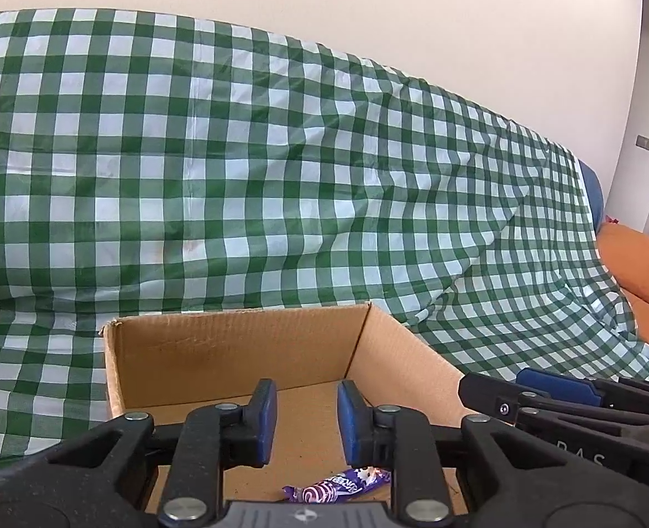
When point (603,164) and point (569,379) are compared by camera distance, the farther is point (603,164).
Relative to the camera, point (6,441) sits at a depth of 27.6 cm.
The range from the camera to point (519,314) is 85.5 cm.
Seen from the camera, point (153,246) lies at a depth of 51.3 cm.
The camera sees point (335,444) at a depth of 37.4 cm.
